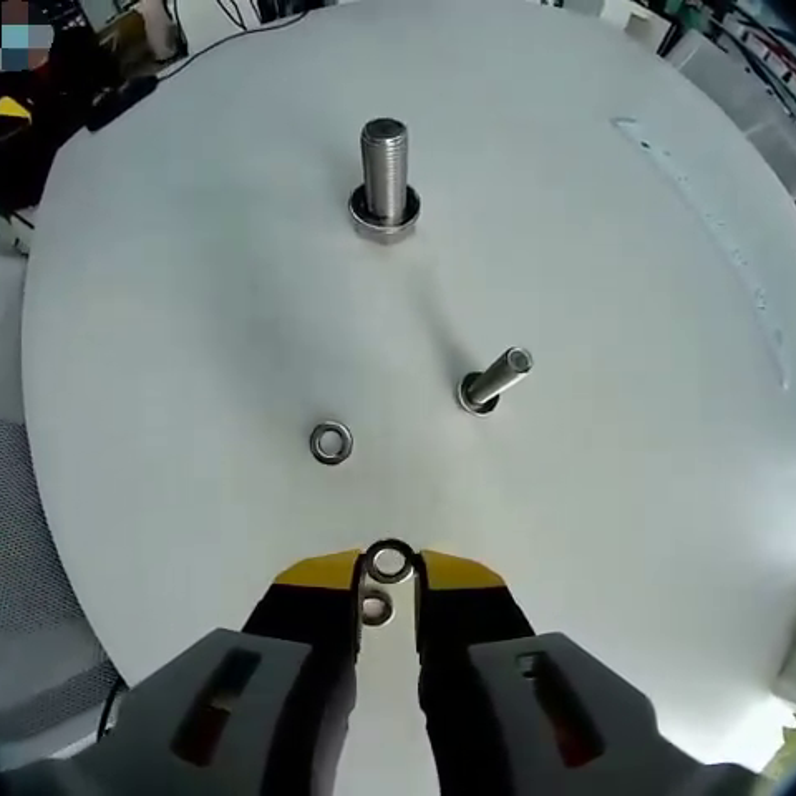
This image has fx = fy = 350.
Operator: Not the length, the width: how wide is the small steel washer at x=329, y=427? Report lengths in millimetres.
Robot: 19 millimetres
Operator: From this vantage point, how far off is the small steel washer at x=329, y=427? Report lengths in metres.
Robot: 0.162 metres
